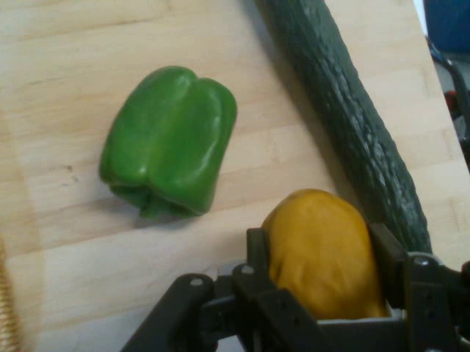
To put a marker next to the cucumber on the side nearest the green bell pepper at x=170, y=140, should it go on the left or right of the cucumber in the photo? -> Left
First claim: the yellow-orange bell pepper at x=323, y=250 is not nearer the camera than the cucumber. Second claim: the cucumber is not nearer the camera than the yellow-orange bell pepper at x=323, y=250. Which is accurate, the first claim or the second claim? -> The second claim
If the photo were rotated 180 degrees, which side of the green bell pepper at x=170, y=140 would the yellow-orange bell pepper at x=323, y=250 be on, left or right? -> Left
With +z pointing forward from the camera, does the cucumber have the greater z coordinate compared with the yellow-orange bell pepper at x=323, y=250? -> Yes
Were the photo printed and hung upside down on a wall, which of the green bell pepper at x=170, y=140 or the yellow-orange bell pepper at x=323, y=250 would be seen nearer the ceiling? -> The yellow-orange bell pepper
